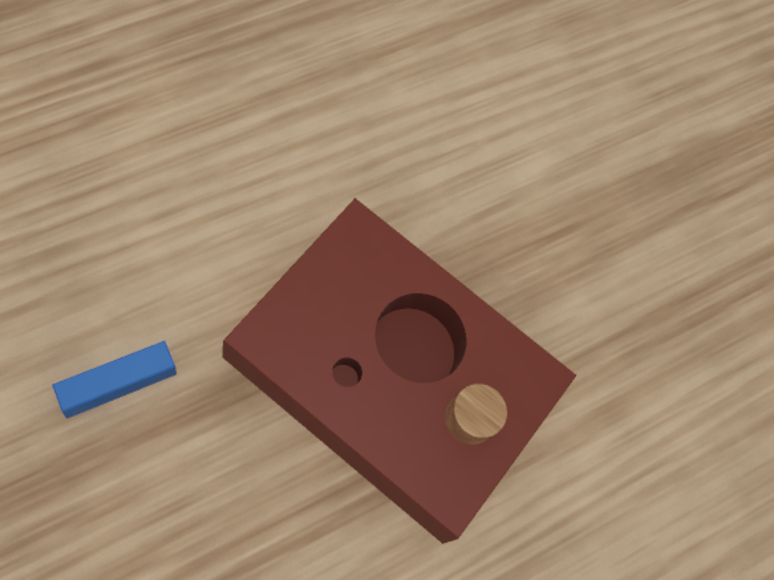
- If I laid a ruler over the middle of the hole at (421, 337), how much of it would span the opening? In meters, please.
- 0.049 meters
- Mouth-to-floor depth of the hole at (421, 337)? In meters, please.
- 0.027 meters
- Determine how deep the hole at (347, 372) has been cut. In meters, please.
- 0.015 meters
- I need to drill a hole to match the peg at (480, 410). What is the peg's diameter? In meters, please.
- 0.026 meters
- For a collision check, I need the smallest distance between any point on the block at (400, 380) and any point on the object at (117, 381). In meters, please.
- 0.026 meters
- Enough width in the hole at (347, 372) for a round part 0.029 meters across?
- no
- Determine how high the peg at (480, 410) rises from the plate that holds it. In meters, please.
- 0.019 meters
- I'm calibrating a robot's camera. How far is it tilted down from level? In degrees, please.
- 68°
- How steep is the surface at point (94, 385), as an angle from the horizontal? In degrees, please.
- 0°
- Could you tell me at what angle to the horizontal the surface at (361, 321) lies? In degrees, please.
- 0°
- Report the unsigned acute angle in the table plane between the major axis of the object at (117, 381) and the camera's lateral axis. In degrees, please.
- 26°
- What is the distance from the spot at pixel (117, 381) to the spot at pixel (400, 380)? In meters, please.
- 0.143 meters
